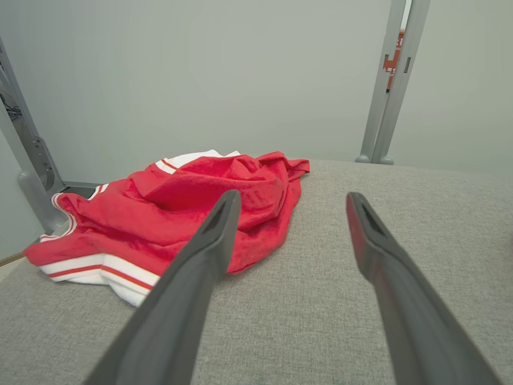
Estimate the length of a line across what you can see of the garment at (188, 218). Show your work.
Real span: about 26.7 cm
Edge pixels: (39, 267), (299, 183)
Apparent span = sqrt((299 - 39)^2 + (267 - 183)^2) = 273 px
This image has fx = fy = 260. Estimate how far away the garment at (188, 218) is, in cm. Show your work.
Depth = focal length * real span / apparent span = 260 * 26.7 / 273 = 25.4 cm
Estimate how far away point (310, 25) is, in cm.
57.9
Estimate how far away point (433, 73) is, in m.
0.612
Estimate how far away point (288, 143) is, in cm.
73.2
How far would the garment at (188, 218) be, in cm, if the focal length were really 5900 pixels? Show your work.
Depth = focal length * real span / apparent span = 5900 * 26.7 / 273 = 577.0 cm
